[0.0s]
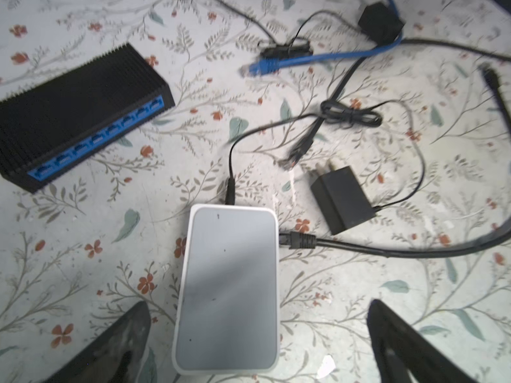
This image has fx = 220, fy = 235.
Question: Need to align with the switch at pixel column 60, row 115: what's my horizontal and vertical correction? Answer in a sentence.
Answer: Shift 160 mm to the left and 58 mm up.

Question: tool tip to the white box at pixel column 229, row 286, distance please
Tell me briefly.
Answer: approx 66 mm

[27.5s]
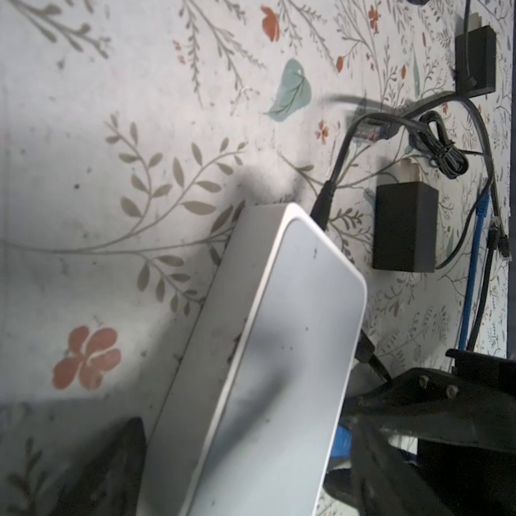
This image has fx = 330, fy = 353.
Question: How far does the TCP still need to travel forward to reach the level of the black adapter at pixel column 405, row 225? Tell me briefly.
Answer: 111 mm in the pointing direction.

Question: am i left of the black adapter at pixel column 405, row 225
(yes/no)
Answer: yes

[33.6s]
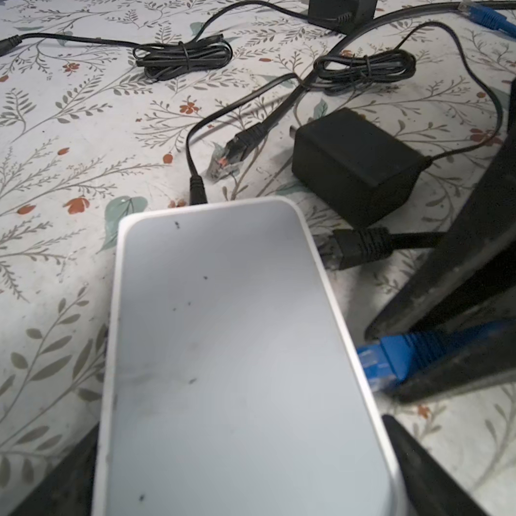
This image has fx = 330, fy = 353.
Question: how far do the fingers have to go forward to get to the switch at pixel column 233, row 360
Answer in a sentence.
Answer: I'd say 6 mm.

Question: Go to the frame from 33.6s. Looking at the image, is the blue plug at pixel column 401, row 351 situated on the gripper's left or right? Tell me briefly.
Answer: Looks like right.

